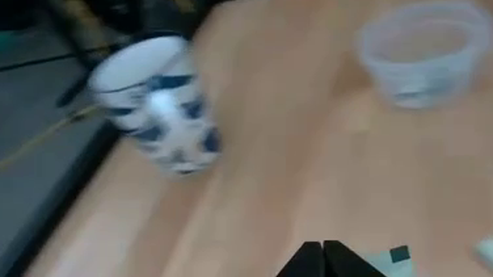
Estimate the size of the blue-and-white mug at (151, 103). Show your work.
Real size: about 12.1 cm
Edges: (131, 45), (175, 172)
Size in the image = sqrt((175 - 131)^2 + (172 - 45)^2) = 134 px
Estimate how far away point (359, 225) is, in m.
0.303
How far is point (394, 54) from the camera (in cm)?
40.3
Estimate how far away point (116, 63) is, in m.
0.376
